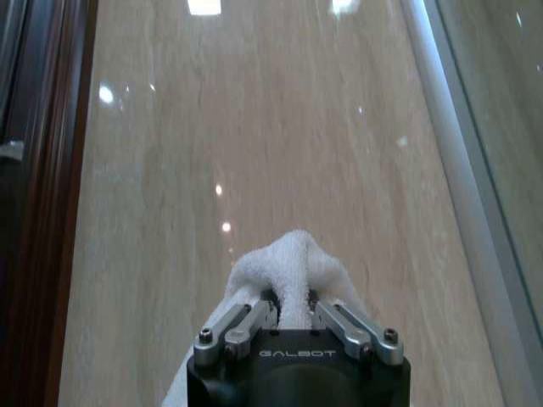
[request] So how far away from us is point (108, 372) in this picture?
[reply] 273 mm.
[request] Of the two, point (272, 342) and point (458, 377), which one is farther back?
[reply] Point (458, 377).
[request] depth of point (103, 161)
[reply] 333 mm.
